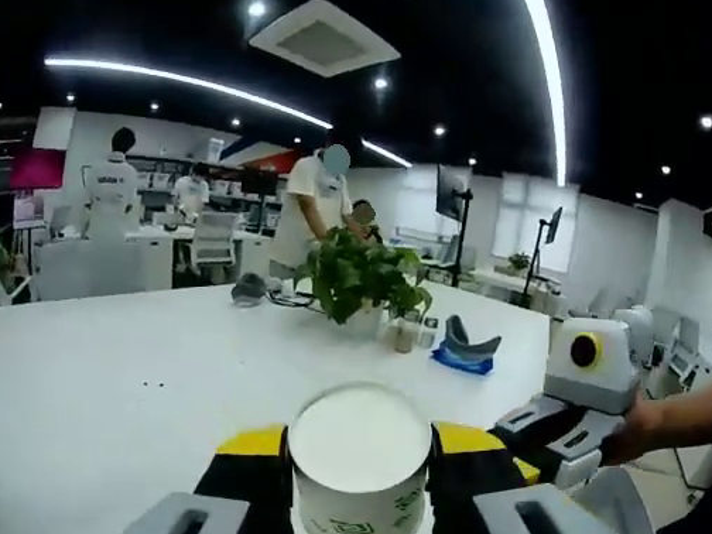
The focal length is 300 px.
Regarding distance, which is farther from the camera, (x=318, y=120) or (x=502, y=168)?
(x=502, y=168)

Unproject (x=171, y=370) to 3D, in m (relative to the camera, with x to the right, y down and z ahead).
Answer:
(-0.380, 0.207, 0.502)

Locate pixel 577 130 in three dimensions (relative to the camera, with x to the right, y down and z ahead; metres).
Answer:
(2.986, -1.912, 2.916)

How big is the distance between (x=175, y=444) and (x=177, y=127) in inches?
223.81

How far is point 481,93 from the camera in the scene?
3068 millimetres

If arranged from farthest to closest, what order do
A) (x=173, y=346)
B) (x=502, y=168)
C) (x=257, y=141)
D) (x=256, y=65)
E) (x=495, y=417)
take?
1. (x=257, y=141)
2. (x=502, y=168)
3. (x=256, y=65)
4. (x=173, y=346)
5. (x=495, y=417)

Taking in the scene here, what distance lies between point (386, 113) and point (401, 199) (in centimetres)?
224.9

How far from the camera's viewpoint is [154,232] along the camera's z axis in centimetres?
250.1

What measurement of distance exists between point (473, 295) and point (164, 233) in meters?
2.81

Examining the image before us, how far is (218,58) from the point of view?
2.66 m

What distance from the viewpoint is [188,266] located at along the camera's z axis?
2887 mm

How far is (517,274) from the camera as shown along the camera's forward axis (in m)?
3.82

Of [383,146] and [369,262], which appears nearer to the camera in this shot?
[369,262]

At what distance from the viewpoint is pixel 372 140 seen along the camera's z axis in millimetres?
5480

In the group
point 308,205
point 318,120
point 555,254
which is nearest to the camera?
point 308,205

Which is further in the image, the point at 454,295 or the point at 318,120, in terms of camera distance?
the point at 318,120

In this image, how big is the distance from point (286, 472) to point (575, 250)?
5.96 m

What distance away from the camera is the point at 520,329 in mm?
1206

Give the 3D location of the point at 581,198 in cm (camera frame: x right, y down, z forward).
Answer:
(427.2, -138.0, 439.1)

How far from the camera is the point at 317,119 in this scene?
4244 mm

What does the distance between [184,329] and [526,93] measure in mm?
3892

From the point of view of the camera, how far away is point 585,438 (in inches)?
4.68

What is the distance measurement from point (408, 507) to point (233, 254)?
3245 millimetres
